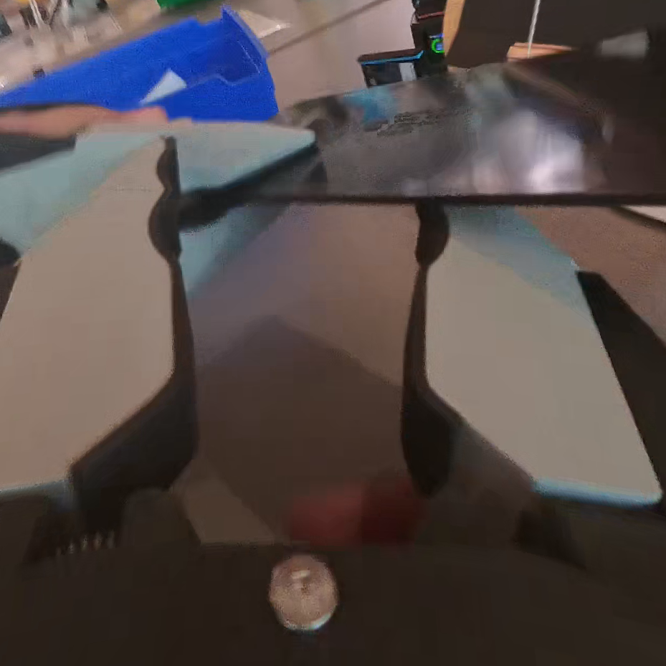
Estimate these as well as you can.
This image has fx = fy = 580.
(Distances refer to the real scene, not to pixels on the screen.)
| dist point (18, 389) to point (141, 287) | 0.8 in |
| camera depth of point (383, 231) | 13.6 in |
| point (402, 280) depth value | 12.3 in |
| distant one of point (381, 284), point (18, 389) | point (381, 284) |
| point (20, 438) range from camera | 2.7 in |
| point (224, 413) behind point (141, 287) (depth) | 7.8 in |
